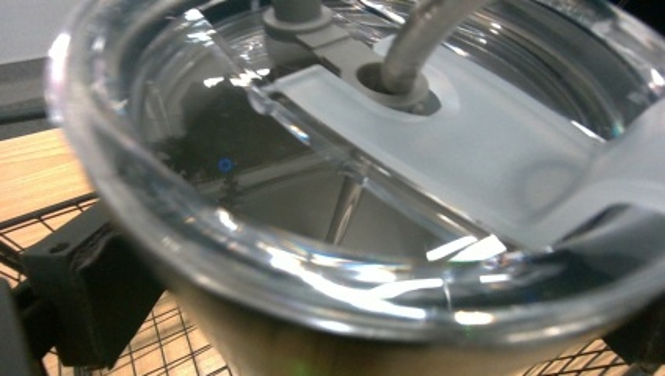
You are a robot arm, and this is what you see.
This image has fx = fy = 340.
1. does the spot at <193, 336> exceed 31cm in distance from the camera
Nope
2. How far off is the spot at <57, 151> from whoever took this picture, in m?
Around 0.270m.
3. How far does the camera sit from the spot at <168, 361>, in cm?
Around 17.7cm.
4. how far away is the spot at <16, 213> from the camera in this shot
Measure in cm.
The spot at <16, 213> sits about 23.1cm away.
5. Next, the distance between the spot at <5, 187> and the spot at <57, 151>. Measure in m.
Best guess: 0.042m.
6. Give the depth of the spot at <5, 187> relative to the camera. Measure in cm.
Looks like 24.4cm.
